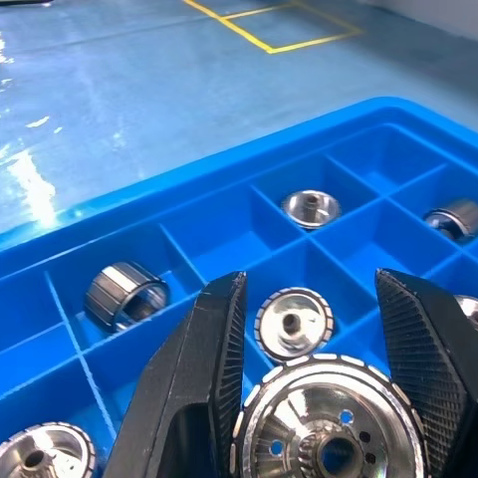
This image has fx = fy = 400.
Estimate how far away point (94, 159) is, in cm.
32.2
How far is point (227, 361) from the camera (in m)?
0.070
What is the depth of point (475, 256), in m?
0.203
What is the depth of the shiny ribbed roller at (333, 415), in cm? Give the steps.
Real size ~ 3.2 cm
Endpoints: (241, 415), (417, 415)
Size in the image = 417 - 241 = 176 px
Depth = focal length * real size / size in the image = 400 * 3.2 / 176 = 7.3 cm
